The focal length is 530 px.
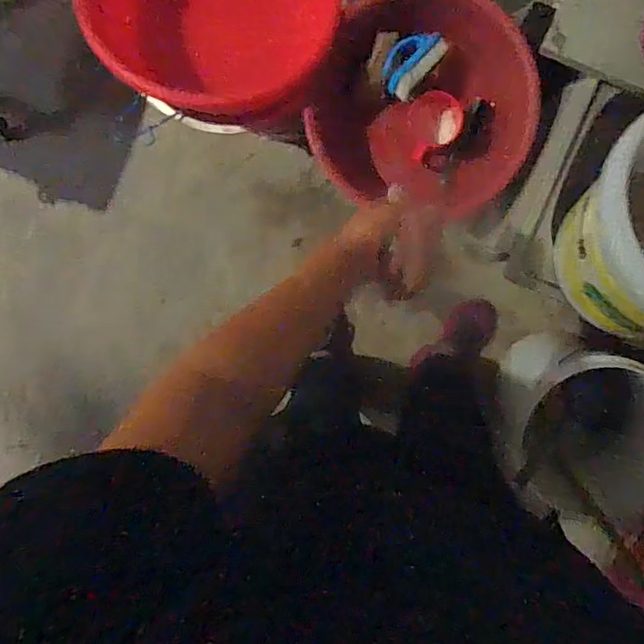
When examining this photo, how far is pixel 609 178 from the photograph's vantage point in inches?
19.77

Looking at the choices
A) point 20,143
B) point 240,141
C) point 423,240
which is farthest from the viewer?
point 20,143

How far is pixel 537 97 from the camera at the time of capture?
2.497 ft

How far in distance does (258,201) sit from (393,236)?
0.474m

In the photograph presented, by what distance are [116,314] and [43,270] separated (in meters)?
0.221

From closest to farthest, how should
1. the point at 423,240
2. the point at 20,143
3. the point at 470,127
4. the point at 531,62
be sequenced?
1. the point at 531,62
2. the point at 470,127
3. the point at 423,240
4. the point at 20,143

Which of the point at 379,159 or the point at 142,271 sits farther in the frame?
the point at 142,271

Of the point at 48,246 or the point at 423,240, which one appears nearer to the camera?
the point at 423,240

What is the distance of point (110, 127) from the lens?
61.11 inches

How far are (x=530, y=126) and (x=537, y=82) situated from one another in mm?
65

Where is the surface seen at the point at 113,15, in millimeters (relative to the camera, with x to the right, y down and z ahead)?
(-305, -462, 791)

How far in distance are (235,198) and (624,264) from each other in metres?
1.021

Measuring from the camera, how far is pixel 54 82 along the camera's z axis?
4.831 ft

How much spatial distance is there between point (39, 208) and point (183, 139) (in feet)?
1.527

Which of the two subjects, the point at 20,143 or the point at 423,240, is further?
the point at 20,143

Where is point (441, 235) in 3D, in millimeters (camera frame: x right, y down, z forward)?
(224, -167, 939)

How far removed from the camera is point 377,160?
920 mm

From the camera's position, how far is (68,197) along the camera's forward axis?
1503 millimetres

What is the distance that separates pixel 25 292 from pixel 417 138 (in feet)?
3.786

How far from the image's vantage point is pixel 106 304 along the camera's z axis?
1.501 metres

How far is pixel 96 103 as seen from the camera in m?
1.552

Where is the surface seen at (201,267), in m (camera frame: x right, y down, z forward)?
(-0.305, -0.155, 1.421)

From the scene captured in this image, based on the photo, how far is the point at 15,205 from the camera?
4.804 ft
